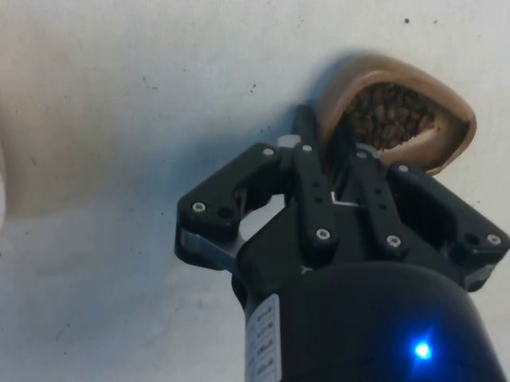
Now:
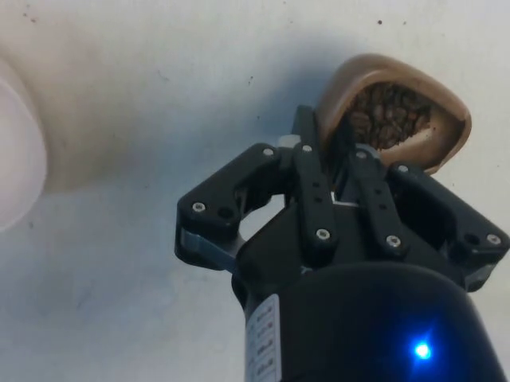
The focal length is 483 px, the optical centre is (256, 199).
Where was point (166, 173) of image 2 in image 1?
[155, 194]
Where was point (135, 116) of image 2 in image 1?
[117, 130]
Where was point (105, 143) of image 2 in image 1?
[82, 161]
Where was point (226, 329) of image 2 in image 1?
[222, 358]
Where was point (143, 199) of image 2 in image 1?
[128, 222]
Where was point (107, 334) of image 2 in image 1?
[90, 366]
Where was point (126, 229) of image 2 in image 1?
[108, 255]
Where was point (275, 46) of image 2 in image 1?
[283, 49]
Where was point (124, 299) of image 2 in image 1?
[108, 329]
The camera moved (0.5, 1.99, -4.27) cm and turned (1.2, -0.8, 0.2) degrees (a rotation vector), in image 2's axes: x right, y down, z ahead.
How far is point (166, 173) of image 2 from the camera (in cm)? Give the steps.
In image 1: (155, 194)
Lens distortion: small
Corrected for the turn = (155, 194) rotated by (-1.2, 0.8, -0.2) degrees = (162, 204)
Shift in y = 204 − 173 = 31 px
Pixels from centre = 204 − 199 = 5 px
Depth = (focal length × move down − pixels from centre × move ahead) / shift = (483 × 1.99 − 5 × (-4.27)) / 31 = (961.17 − (-21.35)) / 31 = 982.52 / 31 = 31.7 cm
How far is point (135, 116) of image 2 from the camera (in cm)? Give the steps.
In image 1: (117, 130)
Lens distortion: small
Corrected for the turn = (117, 130) rotated by (-1.2, 0.8, -0.2) degrees = (124, 141)
Shift in y = 141 − 116 = 25 px
Pixels from centre = 141 − 199 = -58 px
Depth = (focal length × move down − pixels from centre × move ahead) / shift = (483 × 1.99 − (-58) × (-4.27)) / 25 = (961.17 − 247.66) / 25 = 713.51 / 25 = 28.5 cm
